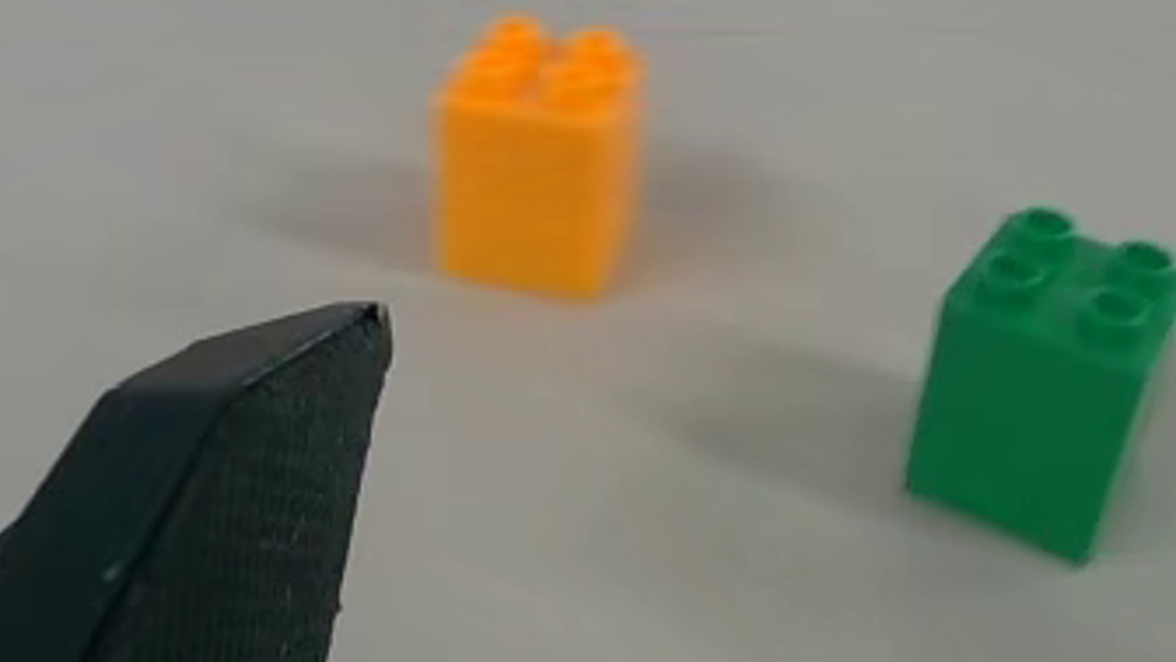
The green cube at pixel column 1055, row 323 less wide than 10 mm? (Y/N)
N
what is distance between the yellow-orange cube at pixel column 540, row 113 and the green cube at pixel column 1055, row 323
about 99 mm
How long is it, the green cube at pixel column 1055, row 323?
about 47 mm
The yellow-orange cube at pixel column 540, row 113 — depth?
about 244 mm
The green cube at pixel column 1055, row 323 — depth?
about 203 mm
